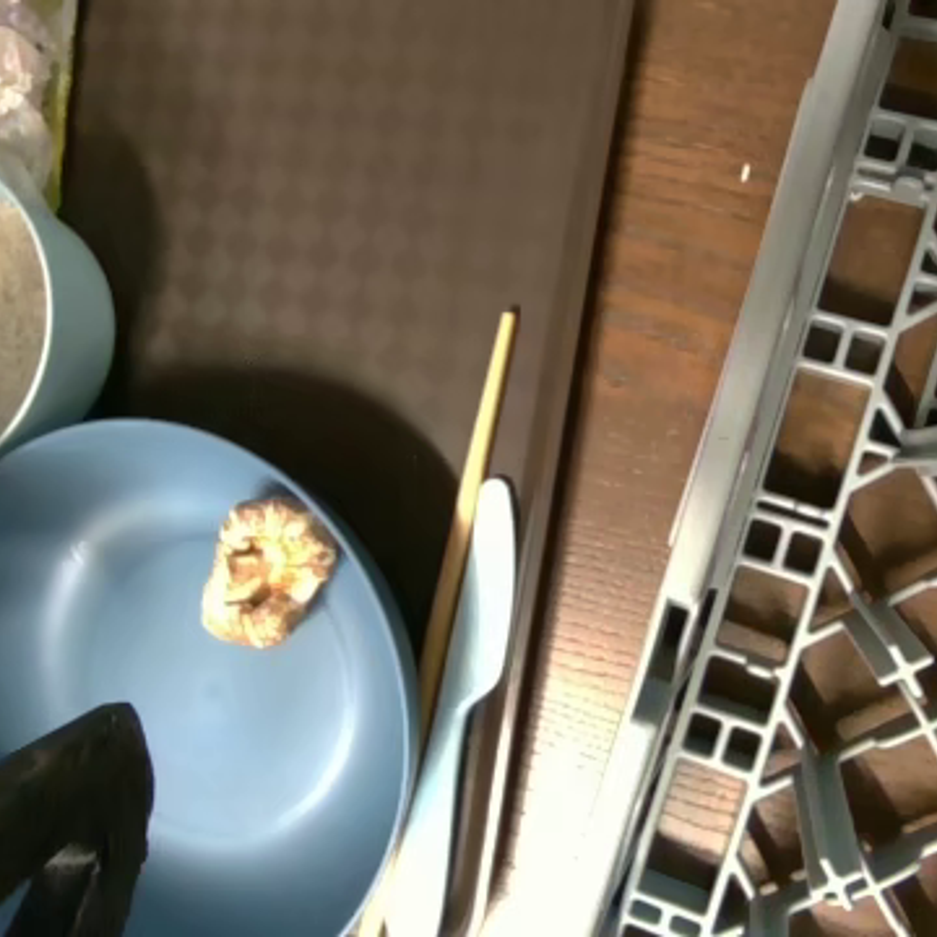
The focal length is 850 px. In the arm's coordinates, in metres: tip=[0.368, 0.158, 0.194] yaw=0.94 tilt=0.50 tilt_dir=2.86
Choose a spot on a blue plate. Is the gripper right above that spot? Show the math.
Blue plate: at (63, 563)
Where the gripper would land: (682, 627)
Gap right in the image ≈ -0.246 m
Gap up in the image ≈ 0.004 m
Image right, in the arm's axes = (cos(yaw), sin(yaw)) = (cos(0.94), sin(0.94)) = (0.590, 0.808)
Image up, in the arm's axes = (-sin(yaw), cos(yaw)) = (-0.808, 0.590)
Move = gap right * image right + gap up * image up = -0.246 * (0.590, 0.808) + 0.004 * (-0.808, 0.590) = (-0.148, -0.196) m
Goal = tip + move = (0.368, 0.158) + (-0.148, -0.196) = (0.220, -0.038) m
Distance to move = sqrt((-0.148)^2 + (-0.196)^2) = 0.246 m
Lined up (within 0.02 m)? 0.246 >= 0.02, so no
